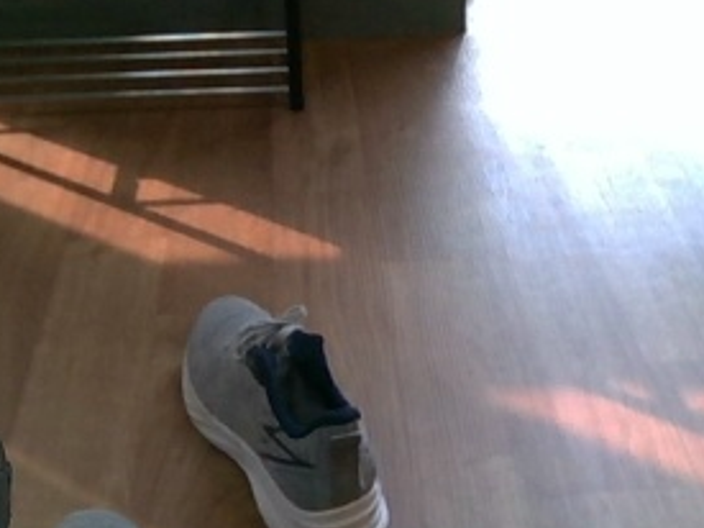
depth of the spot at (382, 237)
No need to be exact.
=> Roughly 1.05m from the viewpoint.
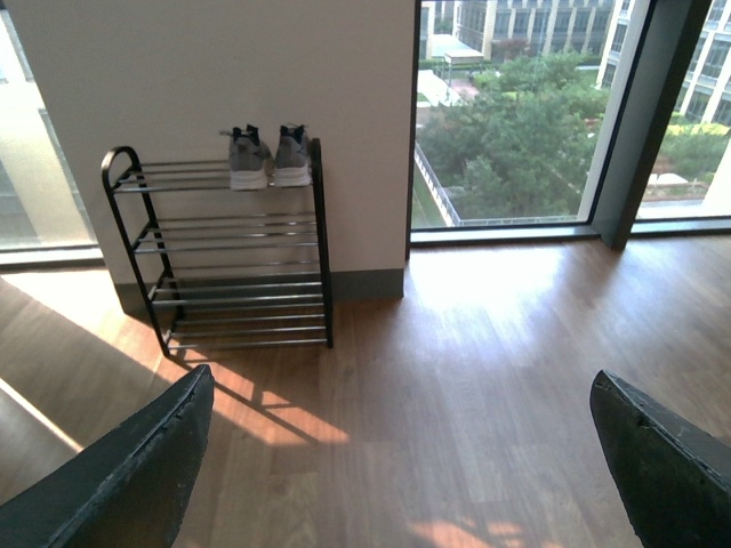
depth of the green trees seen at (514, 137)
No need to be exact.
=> Roughly 1.57m from the viewpoint.
